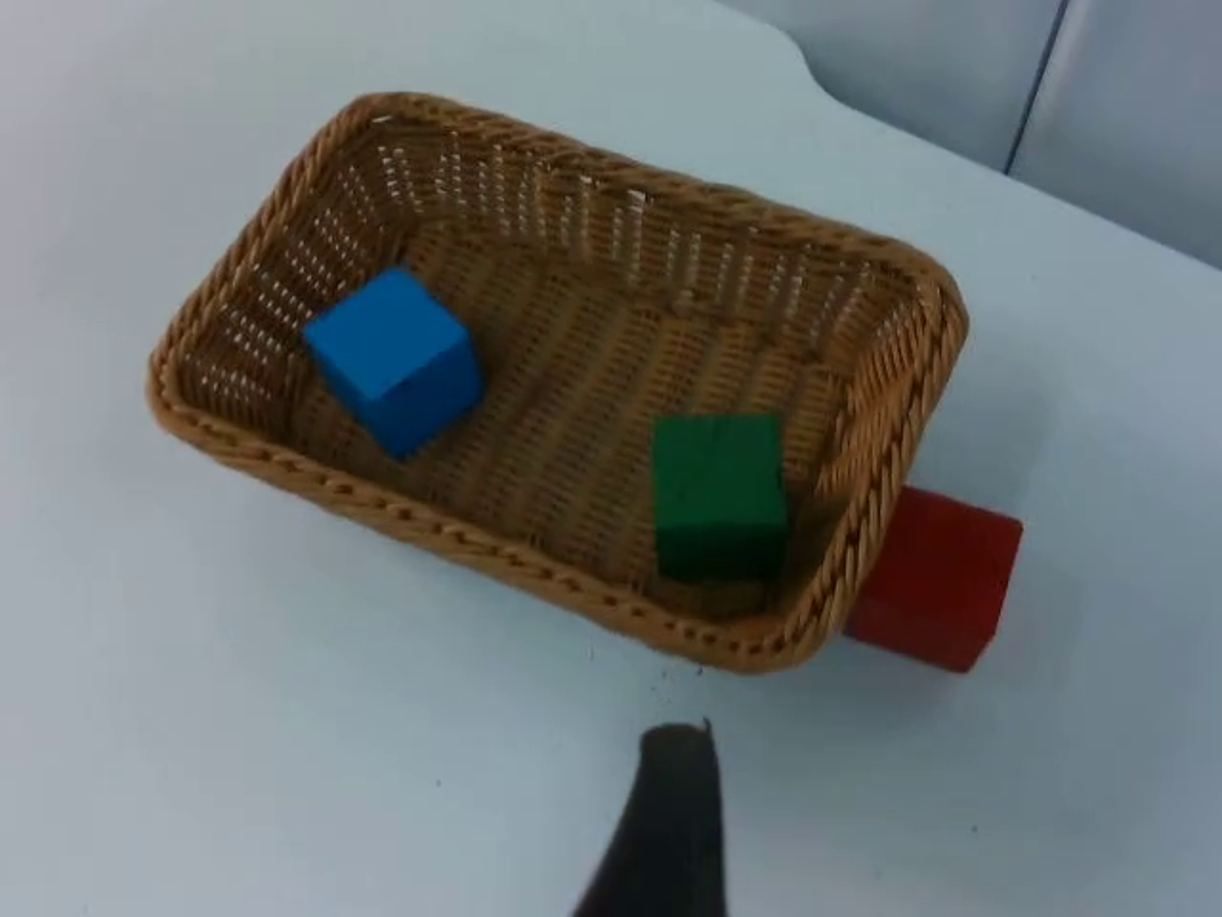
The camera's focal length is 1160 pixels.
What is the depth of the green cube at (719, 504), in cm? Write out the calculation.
True size: about 6.6 cm
Edges: (719, 415), (719, 579)
Size in the image = 579 - 415 = 164 px
Distance = focal length * true size / size in the image = 1160 * 6.6 / 164 = 46.7 cm
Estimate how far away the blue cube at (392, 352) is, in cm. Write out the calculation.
True size: about 6.7 cm
Edges: (353, 295), (444, 427)
Size in the image = sqrt((444 - 353)^2 + (427 - 295)^2) = 160 px
Distance = focal length * true size / size in the image = 1160 * 6.7 / 160 = 48.6 cm
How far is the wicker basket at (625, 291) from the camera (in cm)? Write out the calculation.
True size: about 29.1 cm
Edges: (245, 228), (896, 493)
Size in the image = sqrt((896 - 245)^2 + (493 - 228)^2) = 703 px
Distance = focal length * true size / size in the image = 1160 * 29.1 / 703 = 48.0 cm
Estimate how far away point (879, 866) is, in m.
0.428
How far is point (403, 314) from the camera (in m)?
0.476
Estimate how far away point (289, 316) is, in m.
0.518
